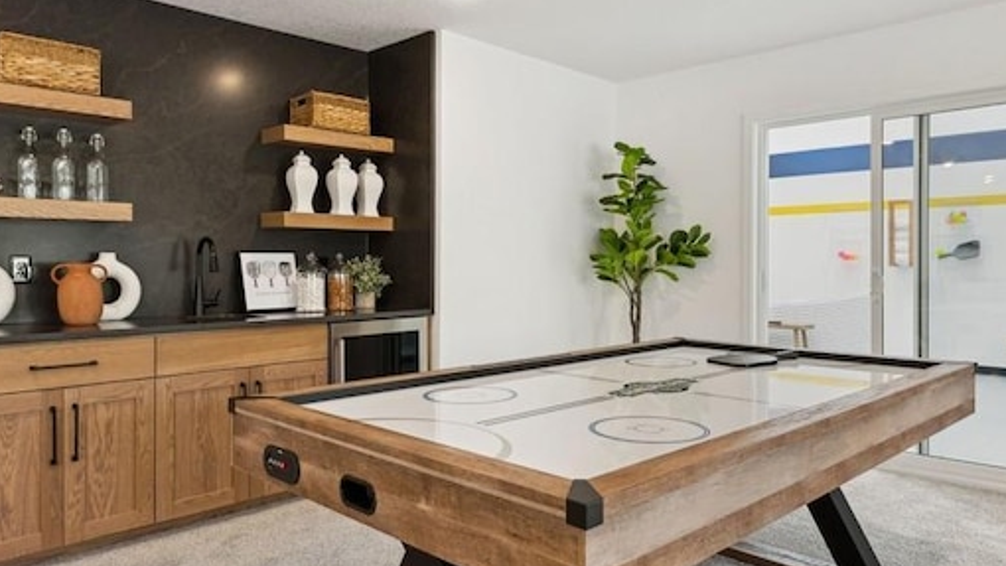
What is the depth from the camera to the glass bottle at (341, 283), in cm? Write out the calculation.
Edges: (340, 252), (340, 315)
Real size across the line of sight ≈ 35.4 cm
Size in the image = 315 − 252 = 63 px
Focal length ≈ 720 px
Distance from the camera = focal length × real size / size in the image = 720 × 35.4 / 63 = 404.6 cm
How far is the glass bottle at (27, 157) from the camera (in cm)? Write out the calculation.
Edges: (28, 126), (27, 198)
Real size across the line of sight ≈ 31.3 cm
Size in the image = √((28 − 27)² + (198 − 126)²) = 72 px
Distance from the camera = focal length × real size / size in the image = 720 × 31.3 / 72 = 313.0 cm
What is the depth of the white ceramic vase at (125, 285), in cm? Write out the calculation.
Edges: (111, 251), (119, 321)
Real size across the line of sight ≈ 32.9 cm
Size in the image = √((119 − 111)² + (321 − 251)²) = 70 px
Distance from the camera = focal length × real size / size in the image = 720 × 32.9 / 70 = 338.4 cm
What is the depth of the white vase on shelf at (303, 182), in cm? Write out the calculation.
Edges: (302, 151), (300, 213)
Real size across the line of sight ≈ 34.9 cm
Size in the image = √((302 − 300)² + (213 − 151)²) = 62 px
Distance from the camera = focal length × real size / size in the image = 720 × 34.9 / 62 = 405.3 cm
